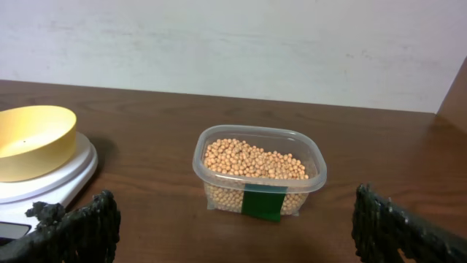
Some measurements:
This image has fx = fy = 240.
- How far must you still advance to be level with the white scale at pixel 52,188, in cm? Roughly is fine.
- Roughly 15 centimeters.
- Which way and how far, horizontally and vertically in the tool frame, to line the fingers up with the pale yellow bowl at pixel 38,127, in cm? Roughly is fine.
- Left: 27 centimeters, down: 6 centimeters.
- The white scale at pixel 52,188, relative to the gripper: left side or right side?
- Left.
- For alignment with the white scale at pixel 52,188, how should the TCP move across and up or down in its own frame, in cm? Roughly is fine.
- Left: 21 centimeters, down: 11 centimeters.
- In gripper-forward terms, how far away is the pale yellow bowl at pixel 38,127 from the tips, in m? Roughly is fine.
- Roughly 0.23 meters.
